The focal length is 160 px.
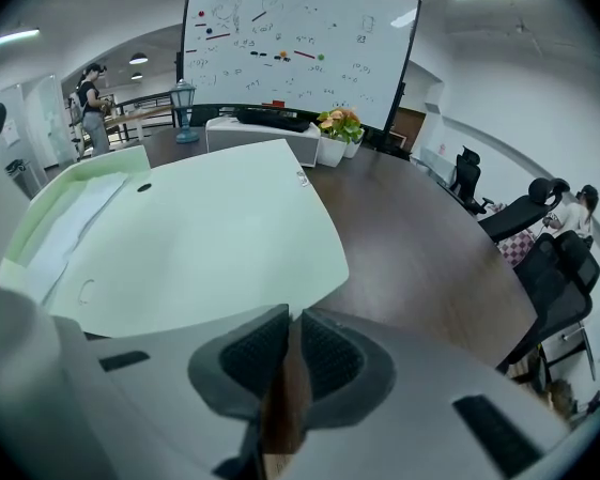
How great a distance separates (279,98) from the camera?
0.654 m

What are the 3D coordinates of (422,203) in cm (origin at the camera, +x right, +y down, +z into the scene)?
(30.6, -8.6, 34.0)

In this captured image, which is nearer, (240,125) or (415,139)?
(240,125)

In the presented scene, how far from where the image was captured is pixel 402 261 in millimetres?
195

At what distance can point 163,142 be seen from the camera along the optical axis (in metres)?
0.379

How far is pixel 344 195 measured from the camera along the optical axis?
0.943 feet

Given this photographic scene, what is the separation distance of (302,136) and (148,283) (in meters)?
0.345

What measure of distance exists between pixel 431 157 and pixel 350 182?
2.941m

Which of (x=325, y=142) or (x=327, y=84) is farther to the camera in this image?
(x=327, y=84)

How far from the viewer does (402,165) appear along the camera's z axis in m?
0.574

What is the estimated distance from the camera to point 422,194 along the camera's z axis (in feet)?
1.273

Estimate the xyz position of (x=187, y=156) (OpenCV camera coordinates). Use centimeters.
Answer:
(-27.1, -19.8, 31.1)

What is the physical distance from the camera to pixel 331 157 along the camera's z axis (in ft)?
1.146

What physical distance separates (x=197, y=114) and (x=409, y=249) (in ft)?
9.098

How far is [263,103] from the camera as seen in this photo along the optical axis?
663 millimetres

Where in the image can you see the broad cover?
(201, 236)

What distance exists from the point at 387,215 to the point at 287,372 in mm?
273

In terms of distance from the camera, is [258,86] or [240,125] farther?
[258,86]
